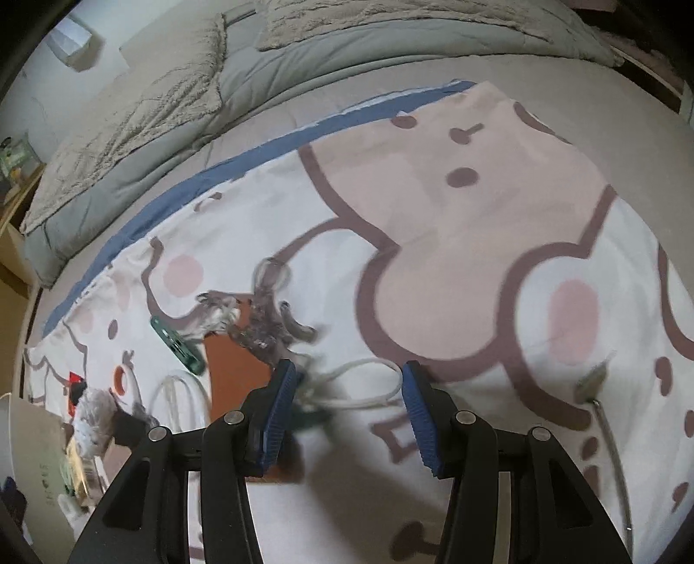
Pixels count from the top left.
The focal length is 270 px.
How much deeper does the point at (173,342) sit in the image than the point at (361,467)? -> 45 millimeters
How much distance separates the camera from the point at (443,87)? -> 243 millimeters
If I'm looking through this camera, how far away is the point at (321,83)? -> 376 millimeters
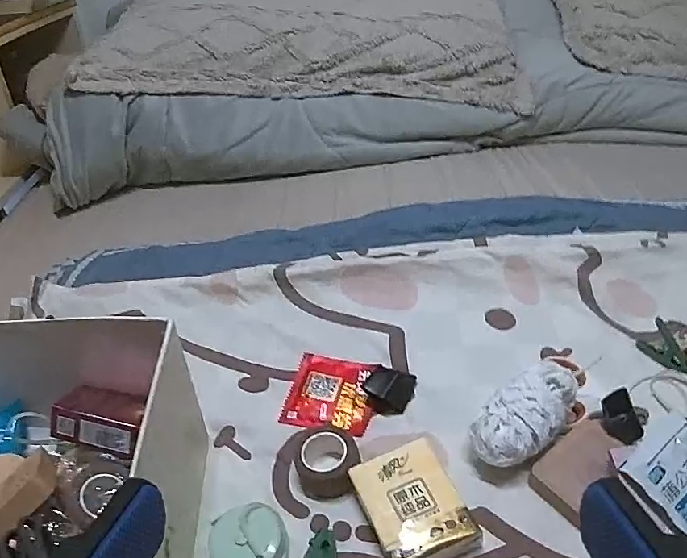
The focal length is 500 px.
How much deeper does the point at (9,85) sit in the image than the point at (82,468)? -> 590 millimeters
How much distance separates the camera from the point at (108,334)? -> 307 millimeters
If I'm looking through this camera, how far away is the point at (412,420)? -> 336 millimeters
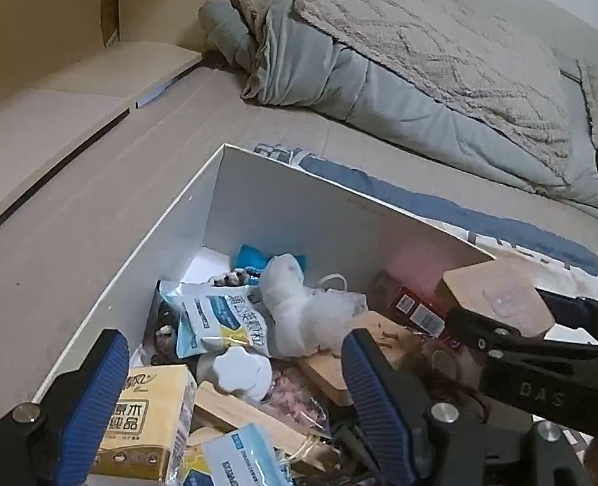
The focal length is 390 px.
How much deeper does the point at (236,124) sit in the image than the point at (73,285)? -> 291 millimeters
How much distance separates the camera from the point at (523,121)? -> 685 millimeters
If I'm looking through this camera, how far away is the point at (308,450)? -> 204 millimeters
